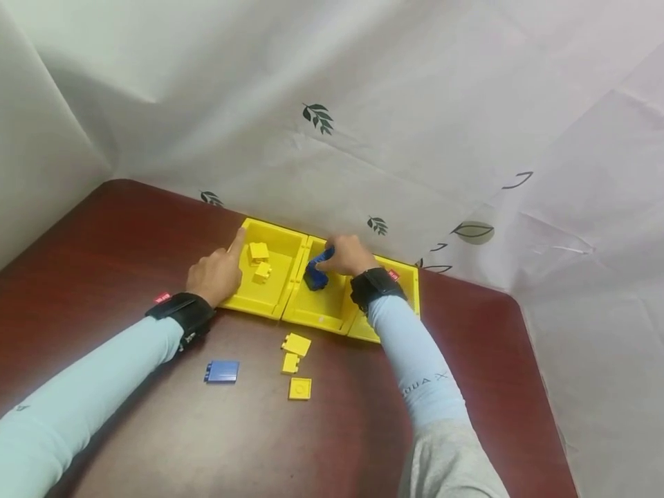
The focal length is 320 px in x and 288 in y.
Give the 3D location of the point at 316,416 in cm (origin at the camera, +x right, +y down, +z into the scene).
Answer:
(-2.3, 28.2, 49.1)

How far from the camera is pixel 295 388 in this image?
1.666 ft

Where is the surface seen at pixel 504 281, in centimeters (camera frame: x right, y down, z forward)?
(44.5, 9.5, 78.1)

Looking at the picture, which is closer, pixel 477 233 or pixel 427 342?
pixel 427 342

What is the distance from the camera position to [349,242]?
0.527 m

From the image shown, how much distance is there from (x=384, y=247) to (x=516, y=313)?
15.11 inches

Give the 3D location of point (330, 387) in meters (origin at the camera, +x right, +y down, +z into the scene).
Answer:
(-0.001, 0.252, 0.528)

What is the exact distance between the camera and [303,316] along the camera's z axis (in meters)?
0.548

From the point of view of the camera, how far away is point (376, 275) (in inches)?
18.02

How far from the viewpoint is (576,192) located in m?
0.553

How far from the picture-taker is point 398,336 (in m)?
0.410

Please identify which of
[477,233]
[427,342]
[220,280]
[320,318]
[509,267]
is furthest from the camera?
[509,267]

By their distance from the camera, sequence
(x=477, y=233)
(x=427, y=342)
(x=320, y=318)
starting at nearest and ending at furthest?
(x=427, y=342), (x=320, y=318), (x=477, y=233)

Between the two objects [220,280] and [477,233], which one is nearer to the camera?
[220,280]

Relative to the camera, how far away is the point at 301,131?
0.528 meters

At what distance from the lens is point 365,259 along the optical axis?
18.86 inches

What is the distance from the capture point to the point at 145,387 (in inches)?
18.09

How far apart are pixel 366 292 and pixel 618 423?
1.692 feet

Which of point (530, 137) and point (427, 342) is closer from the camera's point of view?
point (427, 342)

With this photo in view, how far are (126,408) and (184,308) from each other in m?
0.154

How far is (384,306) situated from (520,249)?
0.452m

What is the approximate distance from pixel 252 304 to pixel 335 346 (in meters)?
0.168

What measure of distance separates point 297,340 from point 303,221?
0.928ft
